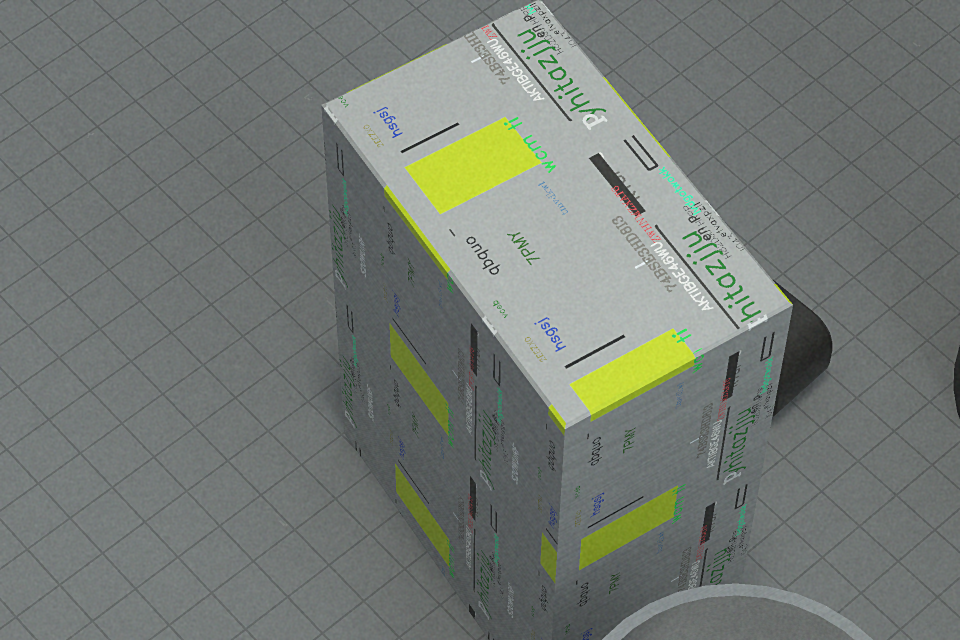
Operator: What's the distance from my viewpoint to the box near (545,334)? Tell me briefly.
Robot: Depth: 59.4 cm.
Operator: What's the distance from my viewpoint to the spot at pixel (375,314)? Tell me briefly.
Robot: Depth: 67.1 cm.
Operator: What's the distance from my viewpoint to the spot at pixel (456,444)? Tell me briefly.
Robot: Depth: 66.1 cm.
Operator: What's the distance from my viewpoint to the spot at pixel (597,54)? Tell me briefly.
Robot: Depth: 82.8 cm.
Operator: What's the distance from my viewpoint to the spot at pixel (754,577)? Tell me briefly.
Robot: Depth: 73.1 cm.
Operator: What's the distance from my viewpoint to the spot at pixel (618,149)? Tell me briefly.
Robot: Depth: 62.2 cm.
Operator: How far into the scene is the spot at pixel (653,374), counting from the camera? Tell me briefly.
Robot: It's 58.9 cm away.
